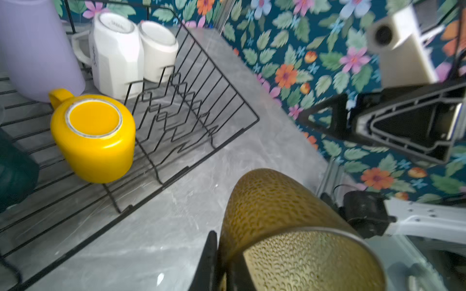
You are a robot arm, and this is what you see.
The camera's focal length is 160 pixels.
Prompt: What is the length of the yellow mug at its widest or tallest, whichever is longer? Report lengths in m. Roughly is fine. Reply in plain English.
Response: close to 0.11 metres

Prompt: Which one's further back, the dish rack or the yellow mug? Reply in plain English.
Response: It's the dish rack.

